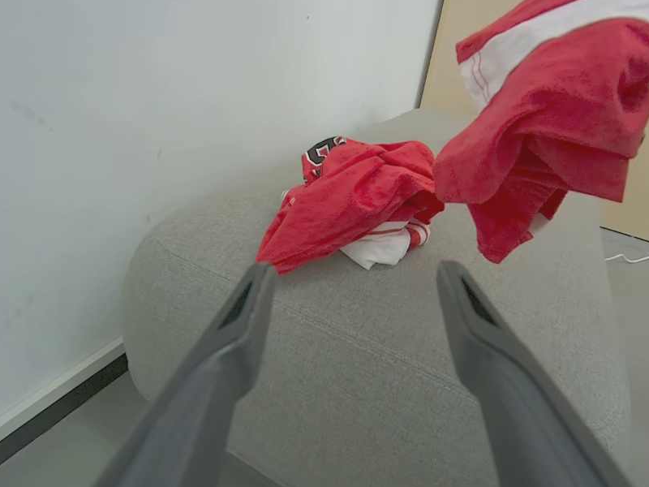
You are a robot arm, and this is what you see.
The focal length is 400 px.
Question: Could you tell me how far apart the spot at pixel (18, 118) and the spot at pixel (408, 28) really are in cm?
Answer: 107.8

Question: Could you tell me how far apart the spot at pixel (451, 410) and the spot at pixel (420, 389) really are in cm?
Answer: 2.9

Question: Could you tell me how far apart the spot at pixel (18, 349) and the spot at pixel (77, 309) really are in cm?
Answer: 8.2

Question: Which is more close to camera, the spot at pixel (414, 274) or the spot at pixel (420, 389)?
Answer: spot at pixel (420, 389)

Question: Could you estimate how far the spot at pixel (408, 28) is from the camera in cm?
Answer: 116.8

Question: How far does the spot at pixel (18, 118) lie from the point of view of this shot in cm?
Answer: 41.9

